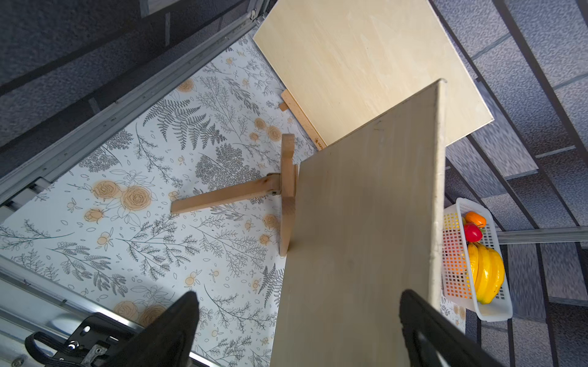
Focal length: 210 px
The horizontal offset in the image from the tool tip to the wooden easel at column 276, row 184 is 0.025 m left.
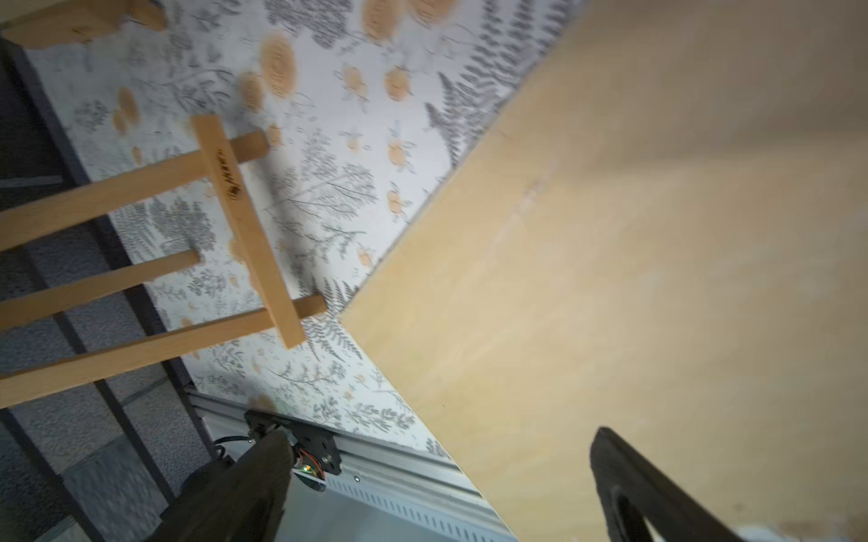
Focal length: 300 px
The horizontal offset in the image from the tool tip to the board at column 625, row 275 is 0.116 m right.
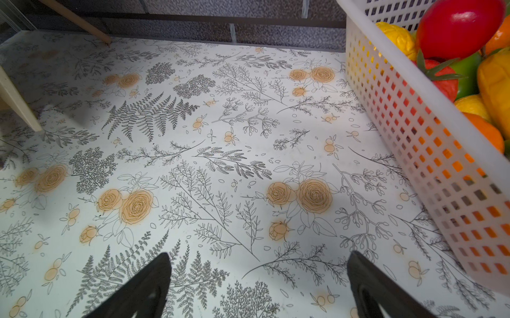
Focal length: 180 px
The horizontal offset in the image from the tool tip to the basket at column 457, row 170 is 0.150 m right.
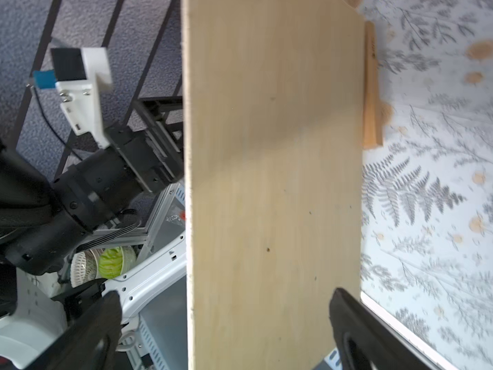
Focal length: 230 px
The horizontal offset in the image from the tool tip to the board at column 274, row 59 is 0.048 m right.
